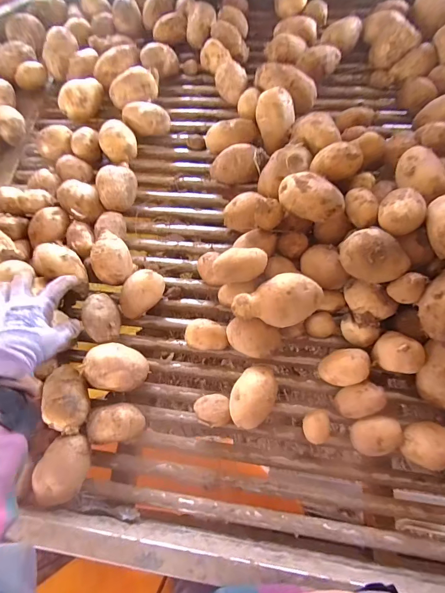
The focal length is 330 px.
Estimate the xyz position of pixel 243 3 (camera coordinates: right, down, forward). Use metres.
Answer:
(0.040, -0.566, 0.645)

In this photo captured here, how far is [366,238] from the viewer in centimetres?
37.4

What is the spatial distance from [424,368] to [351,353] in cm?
8.2

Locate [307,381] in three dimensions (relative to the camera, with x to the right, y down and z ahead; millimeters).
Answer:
(108, 108, 426)

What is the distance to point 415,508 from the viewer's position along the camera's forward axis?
14.32 inches

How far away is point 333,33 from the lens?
0.57 meters

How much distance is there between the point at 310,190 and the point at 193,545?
414mm

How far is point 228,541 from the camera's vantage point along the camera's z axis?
1.190 feet

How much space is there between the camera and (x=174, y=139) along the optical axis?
1.937 feet

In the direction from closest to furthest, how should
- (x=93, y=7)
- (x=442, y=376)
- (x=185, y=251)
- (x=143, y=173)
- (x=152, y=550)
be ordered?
(x=152, y=550), (x=442, y=376), (x=185, y=251), (x=143, y=173), (x=93, y=7)

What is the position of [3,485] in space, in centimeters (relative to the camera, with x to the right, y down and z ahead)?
(-15.3, 13.2, 23.4)

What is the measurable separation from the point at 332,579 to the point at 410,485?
0.440 feet

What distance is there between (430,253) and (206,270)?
0.27 meters

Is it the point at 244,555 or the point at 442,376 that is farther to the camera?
the point at 442,376

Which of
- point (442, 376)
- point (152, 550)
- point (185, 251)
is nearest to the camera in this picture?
point (152, 550)

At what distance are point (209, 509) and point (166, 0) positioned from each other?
87.3cm

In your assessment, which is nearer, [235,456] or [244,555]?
[244,555]

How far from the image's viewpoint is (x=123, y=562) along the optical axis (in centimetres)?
33.3

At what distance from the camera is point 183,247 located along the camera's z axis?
51.6cm

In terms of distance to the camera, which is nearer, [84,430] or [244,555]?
[244,555]

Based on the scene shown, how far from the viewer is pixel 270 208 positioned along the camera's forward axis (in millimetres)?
434

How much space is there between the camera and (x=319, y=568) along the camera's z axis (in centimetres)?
32.8

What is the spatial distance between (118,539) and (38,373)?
0.22 m
